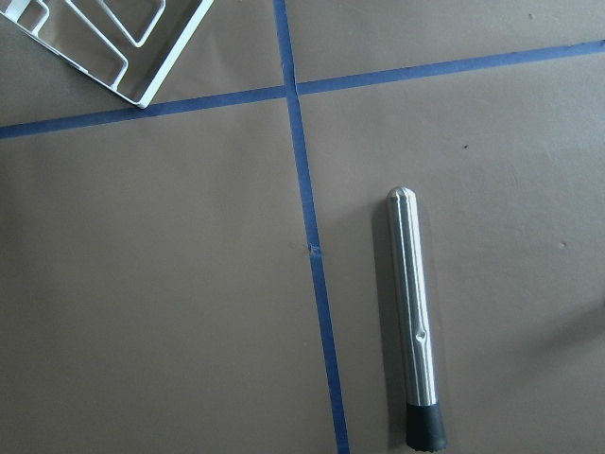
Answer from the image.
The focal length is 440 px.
<question>distance camera pixel (x=60, y=440)
Roughly is fine.</question>
<answer>37 centimeters</answer>
<question>Determine whether pixel (x=231, y=150) is located at a distance greater than 20 centimeters from the camera.</question>
<answer>yes</answer>
<question>does the camera sit more than 82 centimeters from pixel (x=51, y=209)</question>
<answer>no</answer>
<question>Tell me how far into the scene pixel (x=70, y=364) sits, measured from the camera. Roughly is fine.</question>
<answer>37 centimeters</answer>
<question>What distance separates pixel (x=413, y=151) from the camera? Roughly is fine.</question>
<answer>36 centimeters</answer>
<question>Report the depth value at pixel (x=196, y=26). Roughly is fine.</question>
<answer>36 centimeters</answer>
